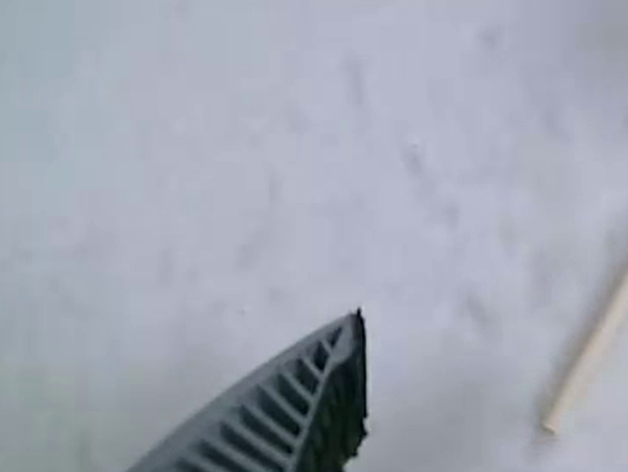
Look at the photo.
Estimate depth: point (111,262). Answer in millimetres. 254 millimetres
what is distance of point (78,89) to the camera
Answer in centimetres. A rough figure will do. 30 centimetres
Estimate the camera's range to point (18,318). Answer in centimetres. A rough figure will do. 26 centimetres
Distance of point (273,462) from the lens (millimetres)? 95 millimetres
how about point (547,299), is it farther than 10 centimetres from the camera yes
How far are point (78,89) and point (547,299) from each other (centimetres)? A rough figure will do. 19 centimetres
